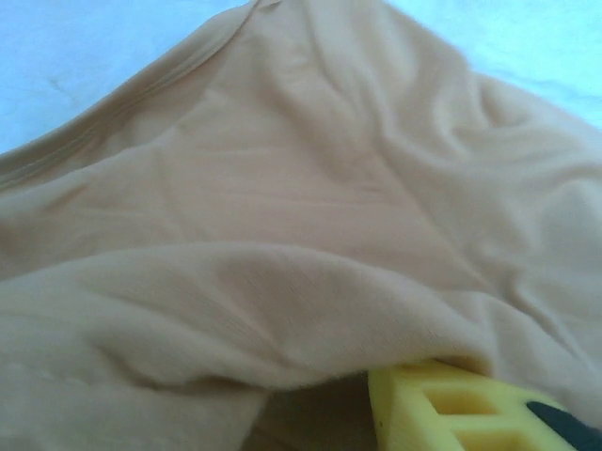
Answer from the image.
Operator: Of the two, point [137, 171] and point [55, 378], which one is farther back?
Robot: Point [137, 171].
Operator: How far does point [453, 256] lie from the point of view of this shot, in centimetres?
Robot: 11.6 cm, roughly.
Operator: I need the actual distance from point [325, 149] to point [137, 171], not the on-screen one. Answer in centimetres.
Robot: Looks like 6.9 cm.
